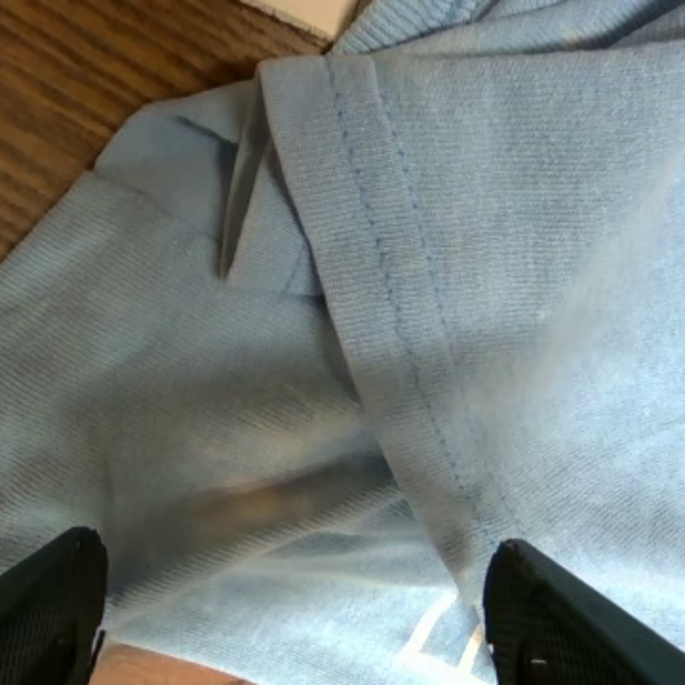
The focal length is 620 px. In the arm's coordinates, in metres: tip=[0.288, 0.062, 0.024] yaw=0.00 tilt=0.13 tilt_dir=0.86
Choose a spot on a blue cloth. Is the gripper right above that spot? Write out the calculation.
Blue cloth: pixel (453, 293)
Spot straight below the gripper: (285, 483)
Gap right in the image ≈ 0.023 m
Gap up in the image ≈ 0.041 m
Image right, in the arm's axes = (cos(yaw), sin(yaw)) = (cos(0.00), sin(0.00)) = (1.000, 0.000)
Image up, in the arm's axes = (-sin(yaw), cos(yaw)) = (0.000, 1.000)
Move = gap right × image right + gap up × image up = 0.023 × (1.000, 0.000) + 0.041 × (0.000, 1.000) = (0.023, 0.041) m
Goal = tip + move = (0.288, 0.062) + (0.023, 0.041) = (0.311, 0.103) m
Length of the move = √(0.023² + 0.041²) = 0.047 m
Lined up (within 0.02 m)? 0.047 ≥ 0.02, so no
